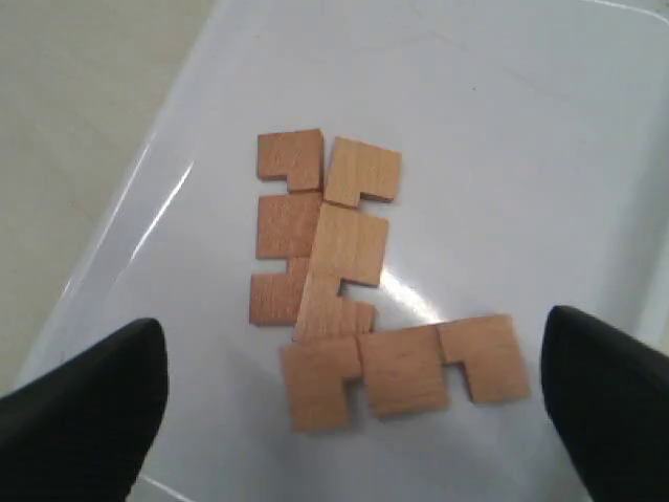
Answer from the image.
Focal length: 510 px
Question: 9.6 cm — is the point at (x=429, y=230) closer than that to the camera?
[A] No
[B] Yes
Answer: [A]

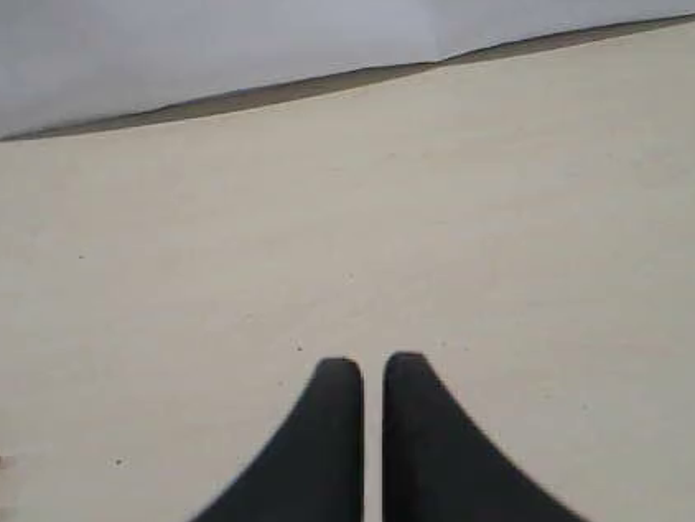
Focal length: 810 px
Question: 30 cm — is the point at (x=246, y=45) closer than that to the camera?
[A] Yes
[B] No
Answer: [B]

